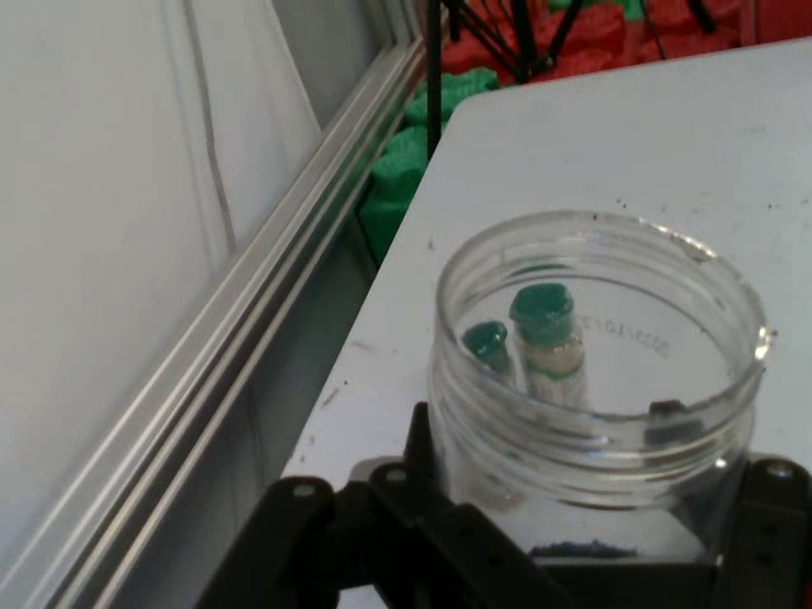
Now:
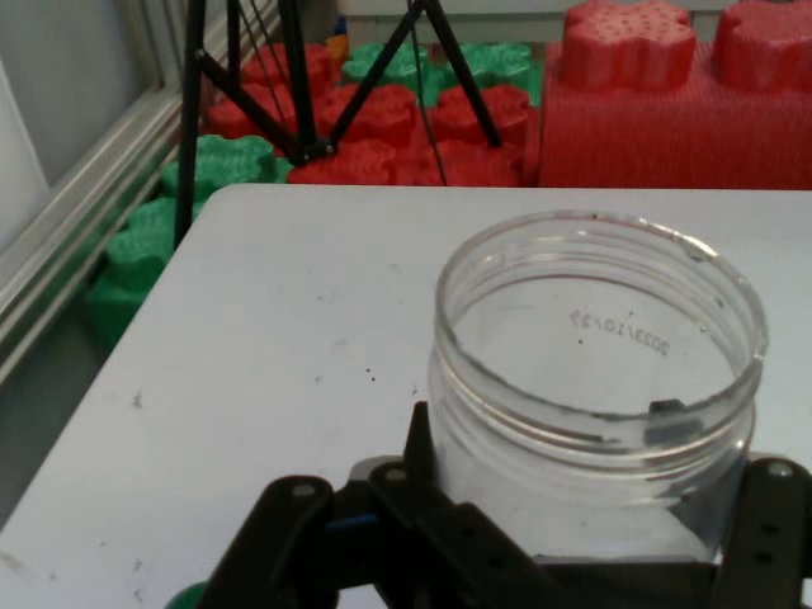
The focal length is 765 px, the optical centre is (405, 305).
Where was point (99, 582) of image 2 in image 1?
[430, 352]
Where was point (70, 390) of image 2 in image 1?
[350, 302]
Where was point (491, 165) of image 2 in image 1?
[708, 47]
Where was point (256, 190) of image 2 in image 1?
[493, 96]
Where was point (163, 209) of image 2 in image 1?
[412, 135]
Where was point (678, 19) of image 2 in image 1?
out of view
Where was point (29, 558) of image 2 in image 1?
[375, 344]
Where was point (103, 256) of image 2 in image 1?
[371, 177]
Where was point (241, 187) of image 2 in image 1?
[477, 98]
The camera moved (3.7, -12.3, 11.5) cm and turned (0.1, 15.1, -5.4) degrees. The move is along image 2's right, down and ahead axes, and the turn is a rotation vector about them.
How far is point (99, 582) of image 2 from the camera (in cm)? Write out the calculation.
In image 1: (430, 352)
Lens distortion: small
With the camera's turn undone = (430, 352) rotated by (-0.1, -15.1, 5.4) degrees = (221, 347)
Shift in y = 347 - 582 = -235 px
Pixels from centre = 347 - 305 = 42 px
Depth = (focal length * move down - pixels from centre * move ahead) / shift = (765 * (-12.3) - 42 * 11.5) / (-235) = (-9409.5 - 483) / (-235) = -9892.5 / (-235) = 42.1 cm
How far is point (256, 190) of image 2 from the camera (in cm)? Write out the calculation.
In image 1: (493, 96)
Lens distortion: small
With the camera's turn undone = (493, 96) rotated by (-0.1, -15.1, 5.4) degrees = (310, 97)
Shift in y = 97 - 190 = -93 px
Pixels from centre = 97 - 305 = -208 px
Depth = (focal length * move down - pixels from centre * move ahead) / shift = (765 * (-12.3) - (-208) * 11.5) / (-93) = (-9409.5 - (-2392)) / (-93) = -7017.5 / (-93) = 75.5 cm
